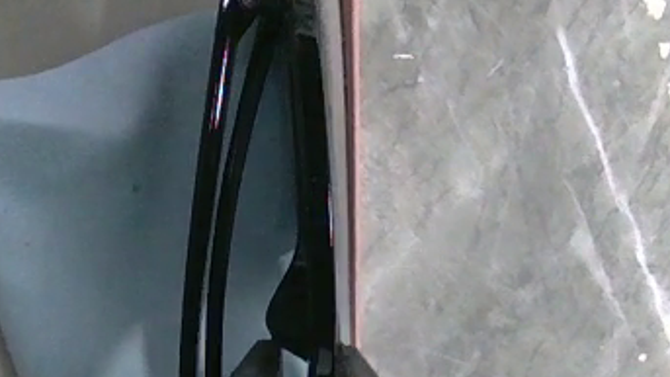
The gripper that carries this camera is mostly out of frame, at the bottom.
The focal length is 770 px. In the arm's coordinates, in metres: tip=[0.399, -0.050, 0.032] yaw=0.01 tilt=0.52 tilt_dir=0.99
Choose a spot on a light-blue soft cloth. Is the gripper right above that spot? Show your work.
Light-blue soft cloth: at (71, 159)
Going straight down, the gripper lands at: (289, 306)
Error right in the picture ≈ -0.041 m
Error up in the picture ≈ 0.039 m
Picture right, in the arm's axes = (cos(yaw), sin(yaw)) = (cos(0.01), sin(0.01)) = (1.000, 0.010)
Picture up, in the arm's axes = (-sin(yaw), cos(yaw)) = (-0.010, 1.000)
Move = error right × picture right + error up × picture up = -0.041 × (1.000, 0.010) + 0.039 × (-0.010, 1.000) = (-0.041, 0.039) m
New position = tip + move = (0.399, -0.050) + (-0.041, 0.039) = (0.358, -0.011) m
Length of the move = √((-0.041)² + 0.039²) = 0.057 m
Lined up (within 0.02 m)? 0.057 ≥ 0.02, so no
